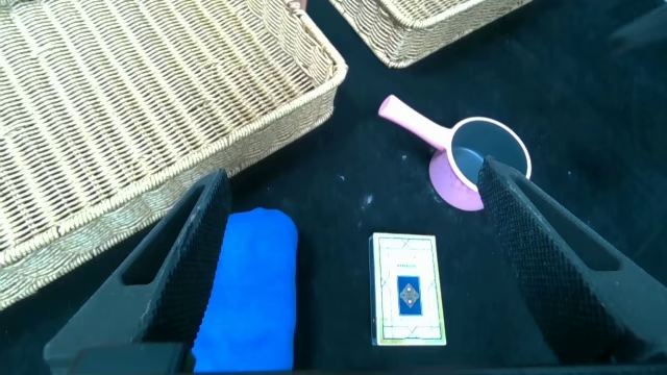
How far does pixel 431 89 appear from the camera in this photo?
0.412 m

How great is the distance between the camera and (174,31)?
0.378m

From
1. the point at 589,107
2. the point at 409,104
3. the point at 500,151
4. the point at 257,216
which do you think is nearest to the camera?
the point at 257,216

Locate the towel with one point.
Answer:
(248, 286)

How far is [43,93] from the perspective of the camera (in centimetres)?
32.5

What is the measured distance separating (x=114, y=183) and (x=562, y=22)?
25.12 inches

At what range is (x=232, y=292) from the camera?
24.1cm

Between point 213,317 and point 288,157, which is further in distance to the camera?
point 288,157

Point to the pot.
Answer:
[474,161]

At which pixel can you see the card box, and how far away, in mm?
(410, 289), 295 mm

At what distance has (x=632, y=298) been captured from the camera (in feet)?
0.223

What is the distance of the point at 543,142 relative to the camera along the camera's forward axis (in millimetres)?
409

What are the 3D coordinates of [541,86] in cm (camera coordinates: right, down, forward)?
(28.6, -13.2, 44.5)

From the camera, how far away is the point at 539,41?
48.1 cm

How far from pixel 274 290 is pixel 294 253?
1.33 inches

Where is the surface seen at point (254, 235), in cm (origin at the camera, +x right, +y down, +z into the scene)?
(-5.5, 3.8, 25.6)

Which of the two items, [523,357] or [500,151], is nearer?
[523,357]

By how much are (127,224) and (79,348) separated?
24.4cm

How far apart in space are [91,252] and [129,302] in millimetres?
257

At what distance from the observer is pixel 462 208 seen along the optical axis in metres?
0.352
